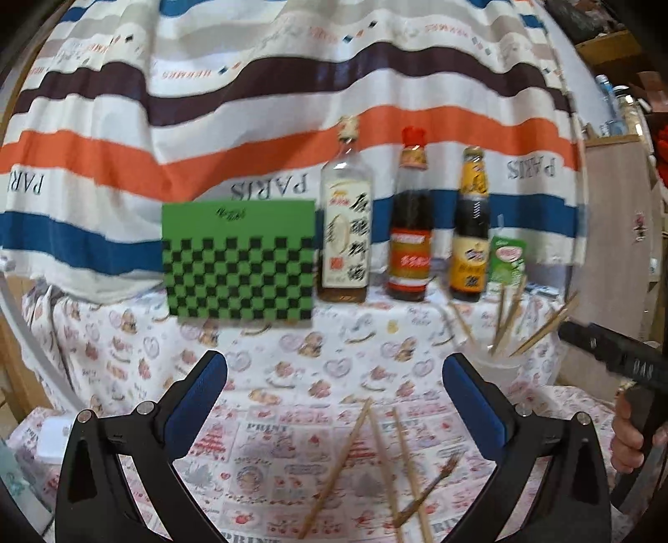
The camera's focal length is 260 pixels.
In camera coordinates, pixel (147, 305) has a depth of 279 mm.
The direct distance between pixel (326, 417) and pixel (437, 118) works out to 475 mm.
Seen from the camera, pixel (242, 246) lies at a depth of 252 mm.
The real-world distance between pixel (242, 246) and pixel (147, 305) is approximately 172 mm.
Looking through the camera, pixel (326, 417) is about 310 mm away.
